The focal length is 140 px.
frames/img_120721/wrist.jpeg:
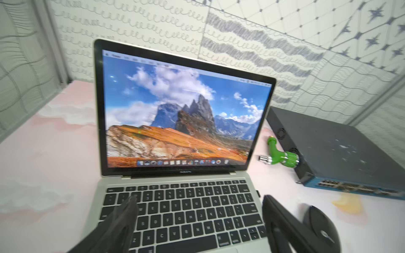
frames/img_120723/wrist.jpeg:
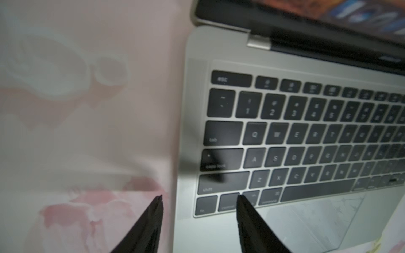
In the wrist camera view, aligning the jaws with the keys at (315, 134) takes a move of 0.088 m right and 0.032 m up.
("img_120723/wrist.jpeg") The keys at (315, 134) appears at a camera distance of 0.108 m.
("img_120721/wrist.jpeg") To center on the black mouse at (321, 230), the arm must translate right.
